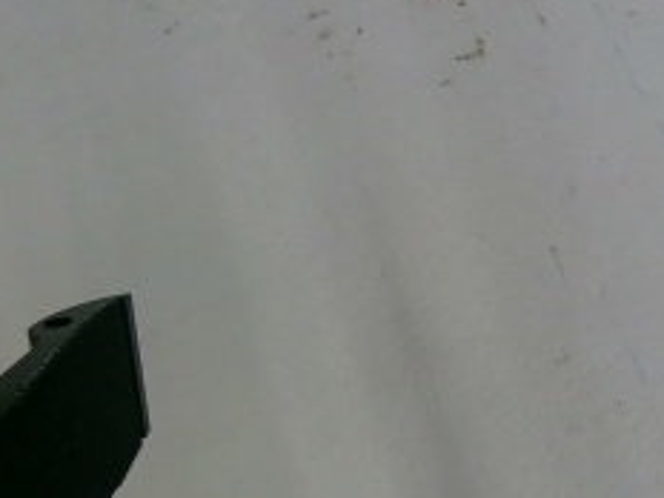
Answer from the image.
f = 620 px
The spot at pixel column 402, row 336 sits 9.8 in from the camera.
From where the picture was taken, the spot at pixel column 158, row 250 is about 10.4 in away.
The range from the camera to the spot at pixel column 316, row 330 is 10.0 in.
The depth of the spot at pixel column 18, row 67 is 11.2 in.
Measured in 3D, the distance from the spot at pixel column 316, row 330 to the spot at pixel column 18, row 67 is 6.9 in.
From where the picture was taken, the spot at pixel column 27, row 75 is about 11.1 in away.
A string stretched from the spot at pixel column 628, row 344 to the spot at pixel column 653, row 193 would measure 2.6 in.
